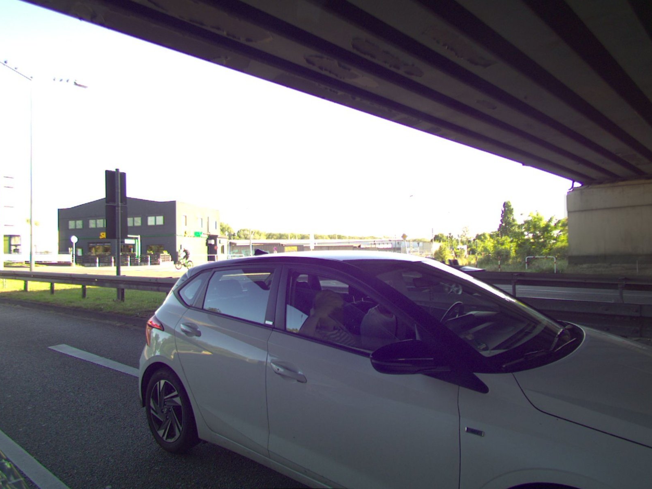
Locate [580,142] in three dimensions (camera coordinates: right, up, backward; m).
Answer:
(8.75, 3.44, -14.50)

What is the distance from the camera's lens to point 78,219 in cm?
5053

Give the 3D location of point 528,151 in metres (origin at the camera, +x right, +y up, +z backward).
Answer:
(8.29, 3.71, -17.19)

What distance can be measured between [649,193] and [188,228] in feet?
143

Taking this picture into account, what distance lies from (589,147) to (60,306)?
17739 mm

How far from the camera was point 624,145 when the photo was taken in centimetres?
1502

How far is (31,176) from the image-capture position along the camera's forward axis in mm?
18519

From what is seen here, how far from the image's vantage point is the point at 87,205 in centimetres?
5016

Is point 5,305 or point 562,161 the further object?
point 562,161

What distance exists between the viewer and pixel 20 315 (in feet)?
31.6

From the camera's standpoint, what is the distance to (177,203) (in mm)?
47311

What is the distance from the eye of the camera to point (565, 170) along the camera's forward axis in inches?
765

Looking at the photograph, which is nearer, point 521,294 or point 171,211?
point 521,294

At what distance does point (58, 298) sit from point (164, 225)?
1499 inches

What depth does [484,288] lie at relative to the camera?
112 inches

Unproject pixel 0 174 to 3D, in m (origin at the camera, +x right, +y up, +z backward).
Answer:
(-16.81, 3.52, -20.08)

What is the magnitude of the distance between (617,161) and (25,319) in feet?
71.0

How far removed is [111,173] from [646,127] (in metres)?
15.8

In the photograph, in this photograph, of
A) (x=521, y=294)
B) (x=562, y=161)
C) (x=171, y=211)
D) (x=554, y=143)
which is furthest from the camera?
(x=171, y=211)

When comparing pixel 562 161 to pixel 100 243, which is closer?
pixel 562 161

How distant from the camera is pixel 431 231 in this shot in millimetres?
38255

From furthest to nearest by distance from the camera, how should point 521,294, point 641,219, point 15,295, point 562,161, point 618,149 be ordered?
point 641,219
point 562,161
point 618,149
point 15,295
point 521,294

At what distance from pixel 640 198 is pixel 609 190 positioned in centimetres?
132
